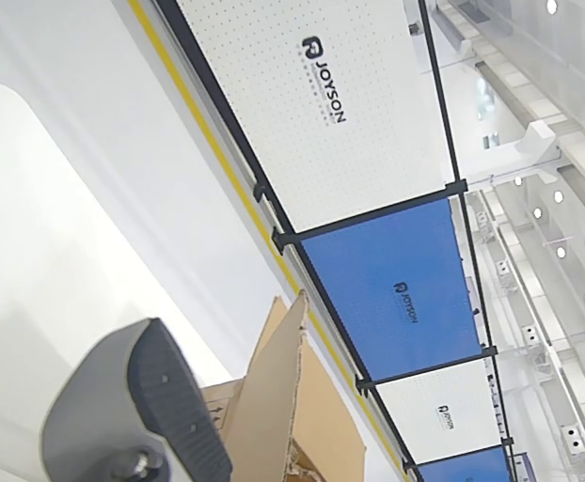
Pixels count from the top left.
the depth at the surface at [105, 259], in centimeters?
55 centimeters
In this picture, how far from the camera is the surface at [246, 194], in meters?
2.66 meters
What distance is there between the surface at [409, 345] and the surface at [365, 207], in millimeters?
1174 millimeters
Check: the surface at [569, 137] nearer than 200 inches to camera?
no
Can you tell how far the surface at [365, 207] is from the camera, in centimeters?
267 centimeters
